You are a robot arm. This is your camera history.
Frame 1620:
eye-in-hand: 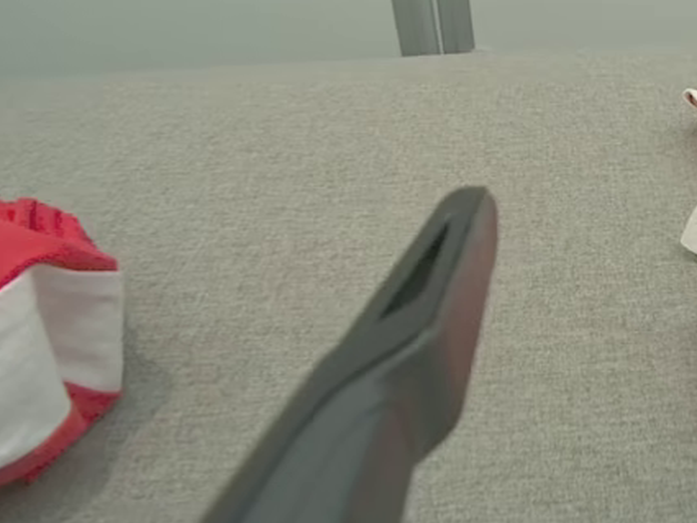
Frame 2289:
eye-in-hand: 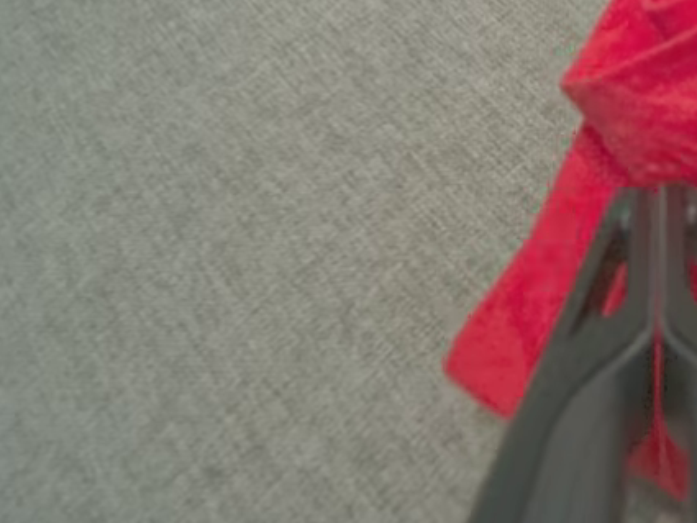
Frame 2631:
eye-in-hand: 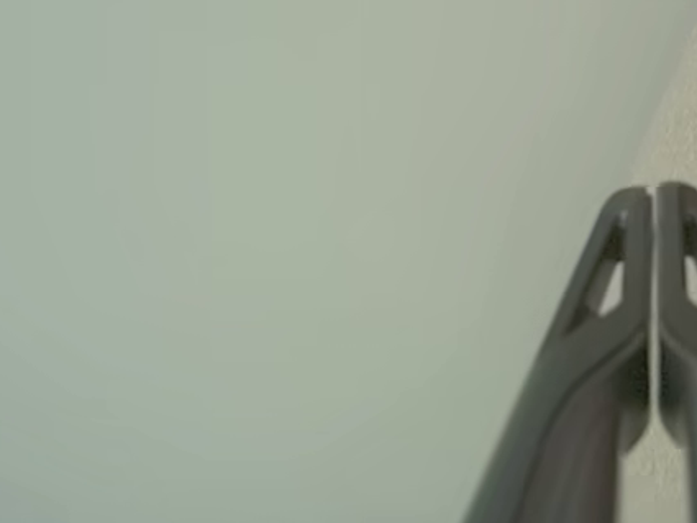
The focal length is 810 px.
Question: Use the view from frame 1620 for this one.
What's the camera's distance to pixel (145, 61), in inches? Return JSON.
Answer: {"answer_in": 34.6}

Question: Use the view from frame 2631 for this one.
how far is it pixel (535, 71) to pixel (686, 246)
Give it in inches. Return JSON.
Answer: {"answer_in": 27.7}

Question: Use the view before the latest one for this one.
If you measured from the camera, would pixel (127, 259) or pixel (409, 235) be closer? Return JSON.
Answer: {"answer": "pixel (409, 235)"}

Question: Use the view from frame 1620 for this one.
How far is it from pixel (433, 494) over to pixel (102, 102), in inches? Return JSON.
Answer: {"answer_in": 13.3}

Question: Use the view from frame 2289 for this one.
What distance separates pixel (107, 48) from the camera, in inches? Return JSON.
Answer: {"answer_in": 7.9}

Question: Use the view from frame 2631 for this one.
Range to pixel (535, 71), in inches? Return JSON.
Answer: {"answer_in": 29.7}

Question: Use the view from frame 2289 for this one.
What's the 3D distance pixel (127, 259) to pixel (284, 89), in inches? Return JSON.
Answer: {"answer_in": 1.7}

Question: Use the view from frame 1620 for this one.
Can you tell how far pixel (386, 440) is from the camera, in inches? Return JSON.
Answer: {"answer_in": 3.2}

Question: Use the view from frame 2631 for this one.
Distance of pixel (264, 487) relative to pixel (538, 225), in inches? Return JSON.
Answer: {"answer_in": 21.5}

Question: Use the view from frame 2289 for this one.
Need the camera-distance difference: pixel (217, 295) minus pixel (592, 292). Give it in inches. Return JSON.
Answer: {"answer_in": 3.0}

